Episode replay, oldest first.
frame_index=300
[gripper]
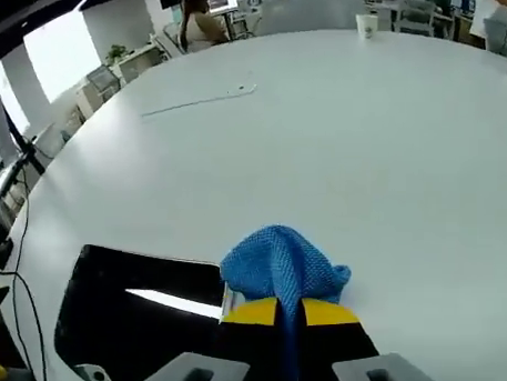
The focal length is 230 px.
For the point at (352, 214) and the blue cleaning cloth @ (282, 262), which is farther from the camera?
The point at (352, 214) is further away.
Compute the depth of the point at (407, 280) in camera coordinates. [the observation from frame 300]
13.9 cm, roughly.
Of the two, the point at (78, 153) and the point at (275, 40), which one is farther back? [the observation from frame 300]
Looks like the point at (275, 40).
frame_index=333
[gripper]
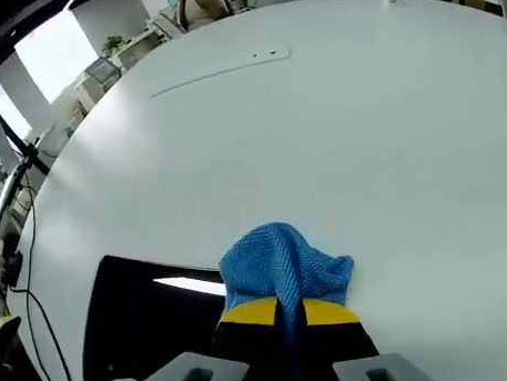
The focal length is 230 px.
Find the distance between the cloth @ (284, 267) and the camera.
10.7 cm or so.
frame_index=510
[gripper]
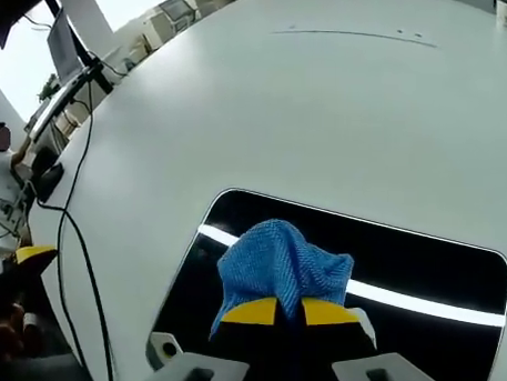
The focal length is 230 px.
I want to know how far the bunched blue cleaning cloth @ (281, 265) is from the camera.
Roughly 10.7 cm.
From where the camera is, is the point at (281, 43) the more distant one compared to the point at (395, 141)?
yep
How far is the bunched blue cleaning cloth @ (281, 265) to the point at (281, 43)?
Straight line: 37.7 cm.
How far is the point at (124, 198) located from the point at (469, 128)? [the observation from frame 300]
It comes to 51.4 cm.
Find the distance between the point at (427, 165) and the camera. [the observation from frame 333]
Approximately 14.7 cm.
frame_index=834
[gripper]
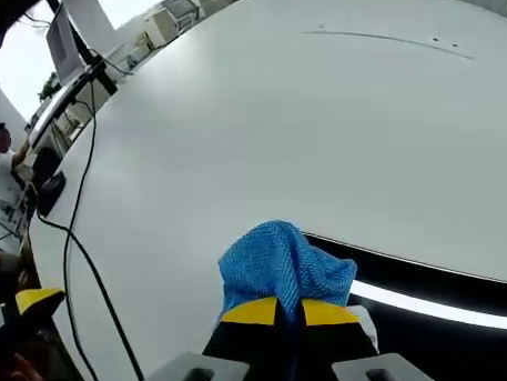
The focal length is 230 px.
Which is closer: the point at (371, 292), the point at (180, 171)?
The nearer one is the point at (371, 292).
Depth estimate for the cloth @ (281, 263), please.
Approximately 10.8 cm.
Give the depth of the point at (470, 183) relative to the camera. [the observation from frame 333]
Approximately 12.3 cm.
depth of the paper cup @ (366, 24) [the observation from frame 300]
Its depth is about 54.9 cm.
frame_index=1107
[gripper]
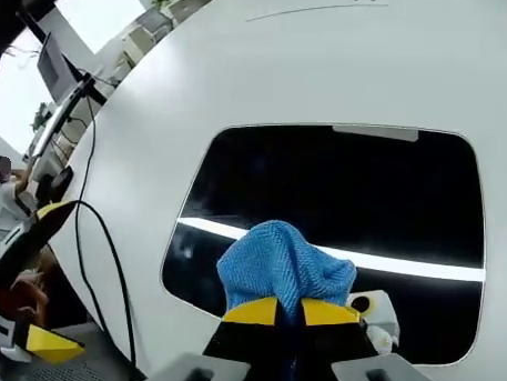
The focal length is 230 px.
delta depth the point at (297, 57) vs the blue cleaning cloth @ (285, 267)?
Around 15.6 cm deeper.
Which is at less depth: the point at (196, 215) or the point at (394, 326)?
The point at (394, 326) is closer.
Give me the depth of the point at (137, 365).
About 15.3 cm.
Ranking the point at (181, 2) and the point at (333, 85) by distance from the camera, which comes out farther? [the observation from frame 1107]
The point at (181, 2), it's more distant.
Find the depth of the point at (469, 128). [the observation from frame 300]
It's 22.8 cm away.
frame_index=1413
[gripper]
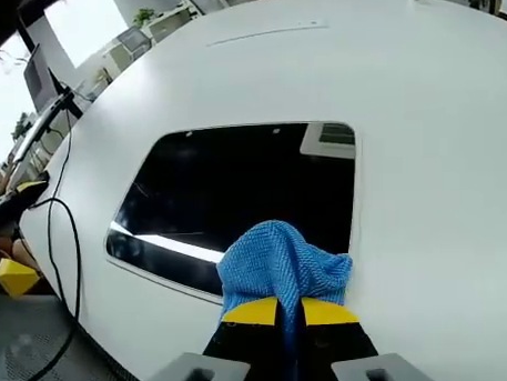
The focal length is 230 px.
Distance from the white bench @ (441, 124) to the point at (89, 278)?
roughly 40.2 cm
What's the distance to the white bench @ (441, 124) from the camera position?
Around 16.6 cm.
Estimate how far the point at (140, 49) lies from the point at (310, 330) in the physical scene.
Estimated: 343.3 cm.
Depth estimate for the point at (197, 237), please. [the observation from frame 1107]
Roughly 18.2 cm from the viewpoint.
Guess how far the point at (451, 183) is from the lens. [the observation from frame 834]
12.9 cm, roughly.
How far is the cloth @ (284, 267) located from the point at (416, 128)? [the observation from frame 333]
They're about 17.6 cm apart.
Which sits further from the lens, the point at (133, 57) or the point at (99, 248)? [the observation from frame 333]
The point at (133, 57).
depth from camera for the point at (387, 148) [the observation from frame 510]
Approximately 16.9 cm.
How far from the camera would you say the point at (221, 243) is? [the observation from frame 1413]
The depth is 16.5 cm.
